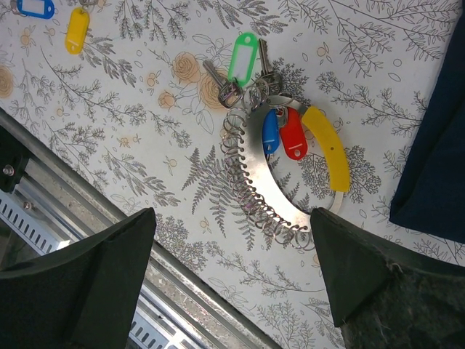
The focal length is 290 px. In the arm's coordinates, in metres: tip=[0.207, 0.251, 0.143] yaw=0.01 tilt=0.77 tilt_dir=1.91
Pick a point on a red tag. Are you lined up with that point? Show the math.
Red tag: at (293, 136)
Spot straight below the gripper: (276, 176)
Offset right in the picture ≈ 0.015 m
Offset up in the picture ≈ 0.038 m
Picture right, in the arm's axes = (cos(yaw), sin(yaw)) = (cos(0.01), sin(0.01)) = (1.000, 0.010)
Picture up, in the arm's axes = (-sin(yaw), cos(yaw)) = (-0.010, 1.000)
Move = offset right × picture right + offset up × picture up = 0.015 × (1.000, 0.010) + 0.038 × (-0.010, 1.000) = (0.015, 0.038) m
Goal = tip + move = (0.207, 0.251) + (0.015, 0.038) = (0.222, 0.289) m
Length of the move = √(0.015² + 0.038²) = 0.041 m
Lined up (within 0.02 m)? 0.041 ≥ 0.02, so no
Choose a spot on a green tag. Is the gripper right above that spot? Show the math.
Green tag: at (245, 46)
Spot straight below the gripper: (276, 176)
Offset right in the picture ≈ -0.030 m
Offset up in the picture ≈ 0.120 m
Picture right, in the arm's axes = (cos(yaw), sin(yaw)) = (cos(0.01), sin(0.01)) = (1.000, 0.010)
Picture up, in the arm's axes = (-sin(yaw), cos(yaw)) = (-0.010, 1.000)
Move = offset right × picture right + offset up × picture up = -0.030 × (1.000, 0.010) + 0.120 × (-0.010, 1.000) = (-0.031, 0.120) m
Goal = tip + move = (0.207, 0.251) + (-0.031, 0.120) = (0.176, 0.371) m
Length of the move = √((-0.031)² + 0.120²) = 0.124 m
Lined up (within 0.02 m)? 0.124 ≥ 0.02, so no
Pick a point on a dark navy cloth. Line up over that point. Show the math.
Dark navy cloth: at (429, 201)
Spot straight below the gripper: (276, 176)
Offset right in the picture ≈ 0.123 m
Offset up in the picture ≈ -0.010 m
Picture right, in the arm's axes = (cos(yaw), sin(yaw)) = (cos(0.01), sin(0.01)) = (1.000, 0.010)
Picture up, in the arm's axes = (-sin(yaw), cos(yaw)) = (-0.010, 1.000)
Move = offset right × picture right + offset up × picture up = 0.123 × (1.000, 0.010) + (-0.010) × (-0.010, 1.000) = (0.123, -0.009) m
Goal = tip + move = (0.207, 0.251) + (0.123, -0.009) = (0.330, 0.242) m
Length of the move = √(0.123² + (-0.009)²) = 0.123 m
Already lined up (within 0.02 m)? 0.123 ≥ 0.02, so no
